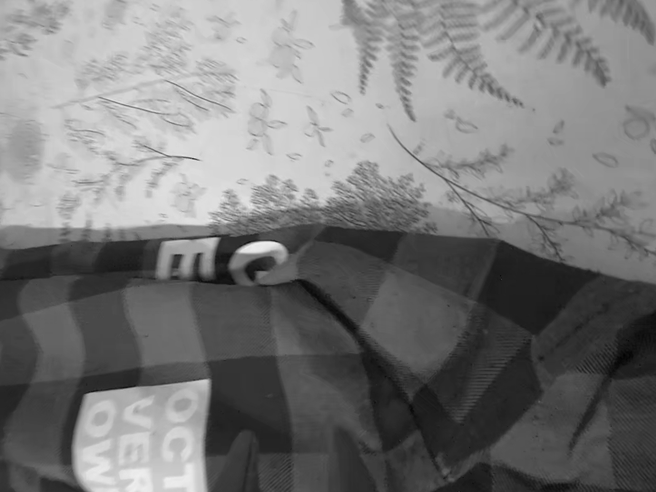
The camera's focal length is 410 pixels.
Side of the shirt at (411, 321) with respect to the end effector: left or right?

right

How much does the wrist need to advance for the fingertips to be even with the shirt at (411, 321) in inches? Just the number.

2.9

